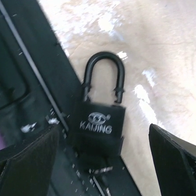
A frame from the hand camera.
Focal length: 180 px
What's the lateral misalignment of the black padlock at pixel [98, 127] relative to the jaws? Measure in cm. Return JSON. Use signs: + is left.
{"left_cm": 0.5}
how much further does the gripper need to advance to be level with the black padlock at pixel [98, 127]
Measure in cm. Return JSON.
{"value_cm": 1.0}
